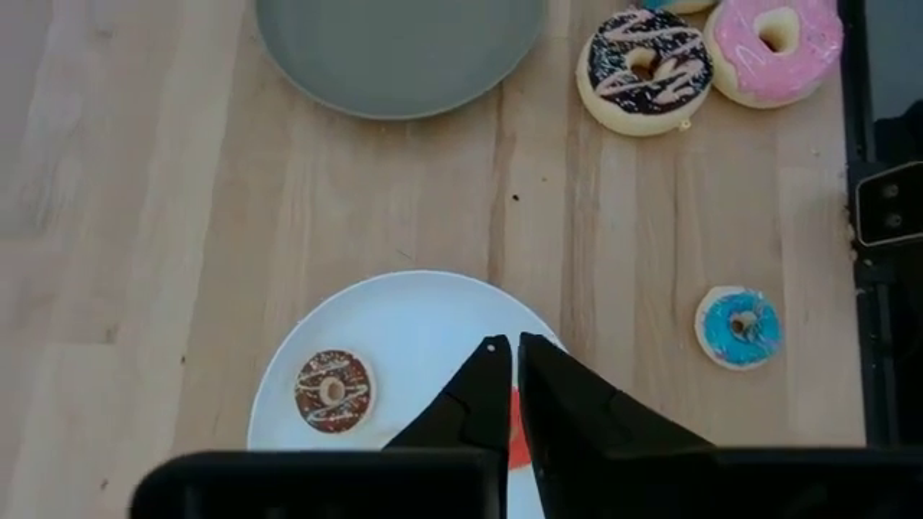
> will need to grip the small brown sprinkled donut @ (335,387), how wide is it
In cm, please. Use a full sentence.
For the small brown sprinkled donut @ (335,387), the width is 4.6 cm.
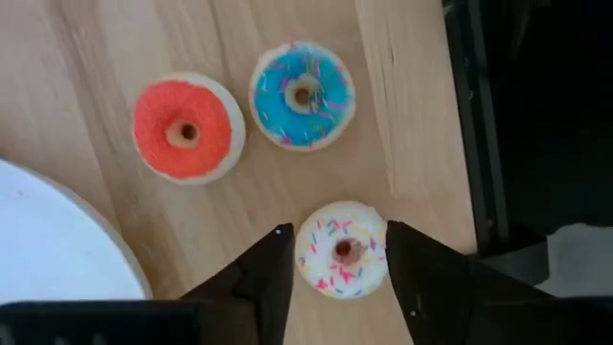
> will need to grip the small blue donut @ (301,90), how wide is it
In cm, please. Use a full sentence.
For the small blue donut @ (301,90), the width is 4.8 cm.
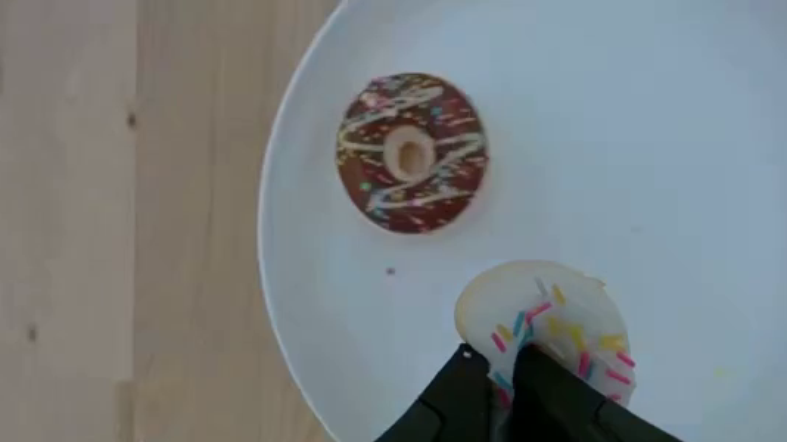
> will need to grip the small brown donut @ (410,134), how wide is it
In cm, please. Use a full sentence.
For the small brown donut @ (410,134), the width is 4.4 cm.
